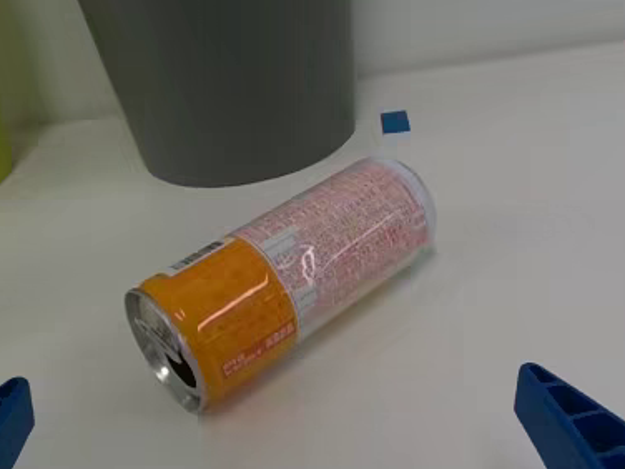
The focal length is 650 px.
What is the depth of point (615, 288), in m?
0.273
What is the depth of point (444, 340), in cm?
26.3
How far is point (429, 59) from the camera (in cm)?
55.1
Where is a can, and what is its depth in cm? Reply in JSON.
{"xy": [203, 326], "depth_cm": 22.7}
